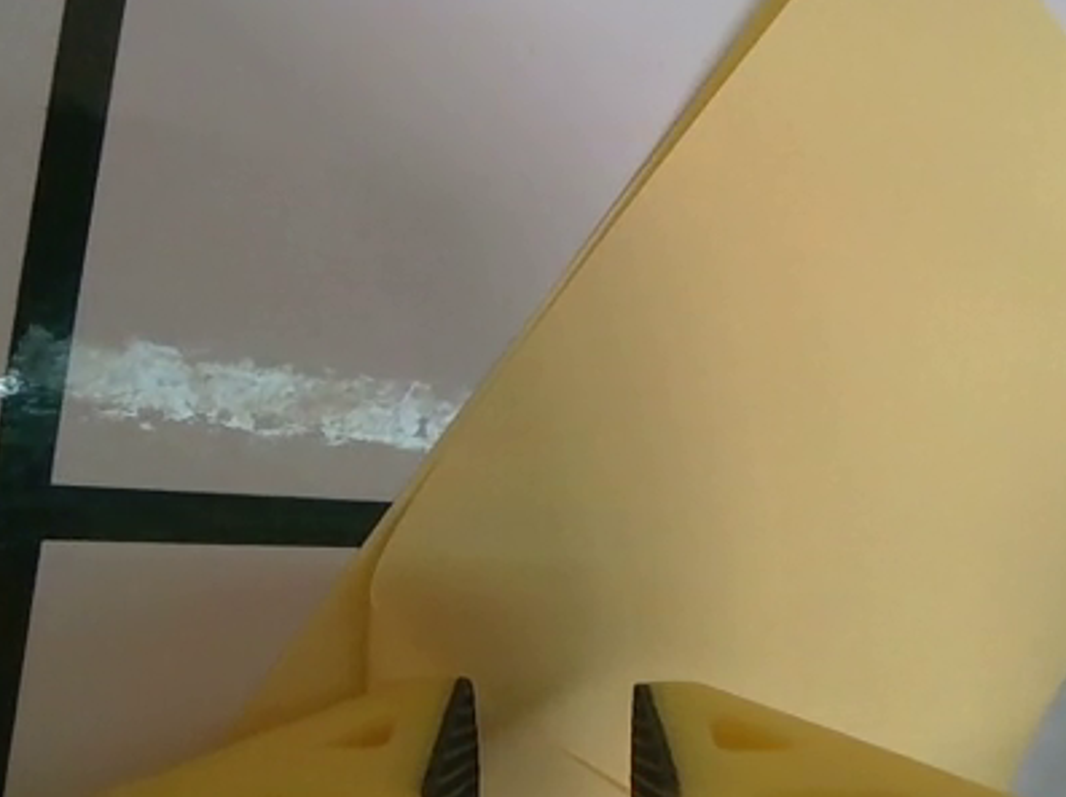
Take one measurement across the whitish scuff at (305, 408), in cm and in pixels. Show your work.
Real size ≈ 3.1 cm
Opposite edges: (67, 372), (441, 429)
Size in pixels = √((441 − 67)² + (429 − 372)²) = 378 px
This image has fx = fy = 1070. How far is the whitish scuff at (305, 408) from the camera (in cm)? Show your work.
Depth = focal length × real size ÷ size in pixels = 1070 × 3.1 ÷ 378 = 8.8 cm
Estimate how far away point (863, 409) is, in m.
0.124
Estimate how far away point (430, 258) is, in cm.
9.1
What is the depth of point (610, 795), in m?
0.107
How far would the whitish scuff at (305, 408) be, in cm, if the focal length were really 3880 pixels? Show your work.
Depth = focal length × real size ÷ size in pixels = 3880 × 3.1 ÷ 378 = 31.8 cm
